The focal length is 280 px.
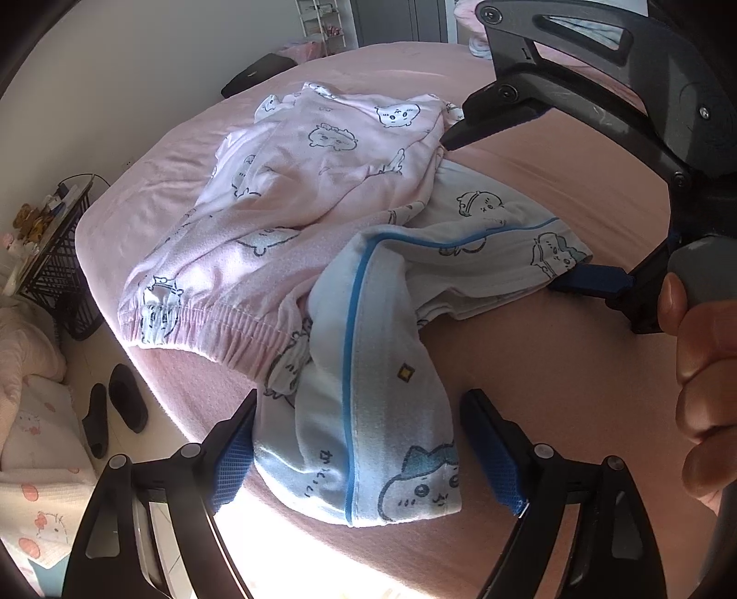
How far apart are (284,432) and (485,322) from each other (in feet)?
0.310

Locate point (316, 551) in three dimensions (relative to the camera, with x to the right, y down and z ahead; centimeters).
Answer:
(-2.0, 9.5, 8.3)

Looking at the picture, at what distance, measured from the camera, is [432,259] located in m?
0.100

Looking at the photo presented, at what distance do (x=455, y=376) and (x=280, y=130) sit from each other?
0.736 feet

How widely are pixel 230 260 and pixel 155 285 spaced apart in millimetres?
46

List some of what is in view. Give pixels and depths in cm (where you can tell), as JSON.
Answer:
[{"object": "black wire rack", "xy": [60, 258]}, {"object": "pink bed", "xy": [553, 392], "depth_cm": 9.8}]

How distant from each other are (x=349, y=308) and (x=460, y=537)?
0.310 ft

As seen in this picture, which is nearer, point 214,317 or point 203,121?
point 214,317

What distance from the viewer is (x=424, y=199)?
14.7 centimetres

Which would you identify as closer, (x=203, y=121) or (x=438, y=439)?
(x=438, y=439)

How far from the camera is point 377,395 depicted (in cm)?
7.3

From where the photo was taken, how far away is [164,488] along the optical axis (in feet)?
0.160

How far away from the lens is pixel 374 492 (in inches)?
2.78

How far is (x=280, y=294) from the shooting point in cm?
9.0

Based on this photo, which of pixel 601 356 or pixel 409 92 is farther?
pixel 409 92

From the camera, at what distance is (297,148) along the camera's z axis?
18.2cm

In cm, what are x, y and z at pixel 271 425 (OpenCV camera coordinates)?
(-3.2, 3.7, 8.6)

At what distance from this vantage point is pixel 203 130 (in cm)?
35.1
